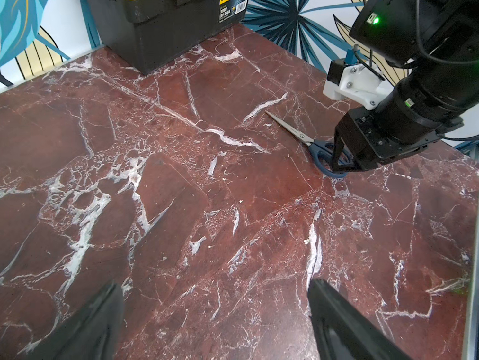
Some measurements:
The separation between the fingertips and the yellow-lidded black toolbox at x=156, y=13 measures 0.372 metres.
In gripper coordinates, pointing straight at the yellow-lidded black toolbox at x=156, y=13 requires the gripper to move up.
